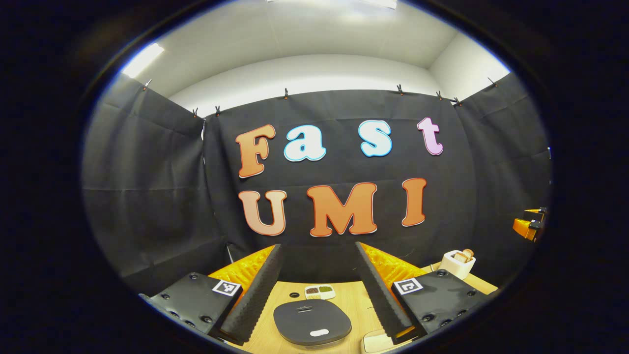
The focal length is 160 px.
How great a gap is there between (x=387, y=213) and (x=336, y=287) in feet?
1.791

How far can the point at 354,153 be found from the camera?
0.773 meters

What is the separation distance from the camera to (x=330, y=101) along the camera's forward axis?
0.818 m

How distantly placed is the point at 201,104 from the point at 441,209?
199.5cm

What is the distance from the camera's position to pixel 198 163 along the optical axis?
0.842 m

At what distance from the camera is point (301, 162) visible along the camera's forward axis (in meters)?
0.815

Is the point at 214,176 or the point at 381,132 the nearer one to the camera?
the point at 381,132

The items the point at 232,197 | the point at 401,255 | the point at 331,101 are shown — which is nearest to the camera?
the point at 401,255

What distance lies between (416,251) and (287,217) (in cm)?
77.6

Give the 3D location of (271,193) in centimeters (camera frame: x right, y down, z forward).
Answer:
(-24.8, 9.1, 83.7)

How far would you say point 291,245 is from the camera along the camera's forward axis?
31.50 inches

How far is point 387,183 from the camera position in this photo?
734 mm

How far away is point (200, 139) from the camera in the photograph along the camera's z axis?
0.883 meters

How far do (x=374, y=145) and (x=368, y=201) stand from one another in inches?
13.07

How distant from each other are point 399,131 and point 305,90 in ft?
2.159

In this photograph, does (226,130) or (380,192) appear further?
(226,130)

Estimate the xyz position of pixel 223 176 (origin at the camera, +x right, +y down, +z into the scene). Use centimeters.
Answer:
(-62.1, -2.0, 93.0)

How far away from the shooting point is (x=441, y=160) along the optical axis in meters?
0.694

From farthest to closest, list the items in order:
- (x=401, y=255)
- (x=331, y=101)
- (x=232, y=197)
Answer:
(x=232, y=197) → (x=331, y=101) → (x=401, y=255)

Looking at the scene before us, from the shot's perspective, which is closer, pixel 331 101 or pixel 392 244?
pixel 392 244

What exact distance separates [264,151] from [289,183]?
0.263m

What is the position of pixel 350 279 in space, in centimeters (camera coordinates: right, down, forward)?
(20.1, 66.2, 72.6)

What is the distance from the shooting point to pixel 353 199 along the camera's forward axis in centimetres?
75.1
